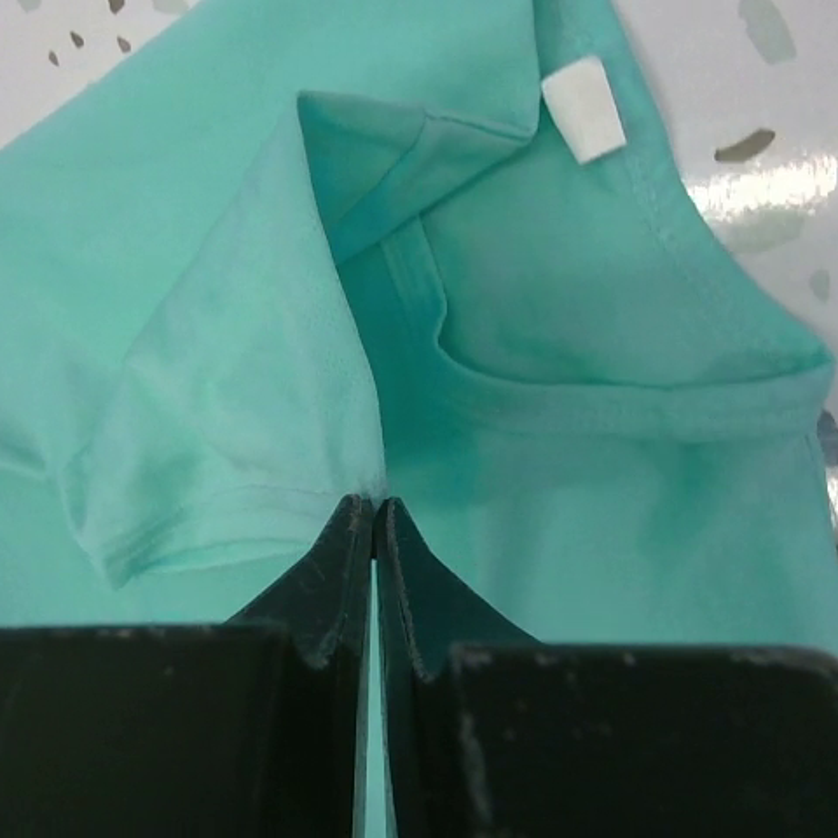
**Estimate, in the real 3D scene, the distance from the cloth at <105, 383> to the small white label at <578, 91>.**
18.2 cm

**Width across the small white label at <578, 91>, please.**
1.5 cm

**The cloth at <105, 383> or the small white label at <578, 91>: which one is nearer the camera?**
the small white label

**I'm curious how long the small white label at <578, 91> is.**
2.5 cm

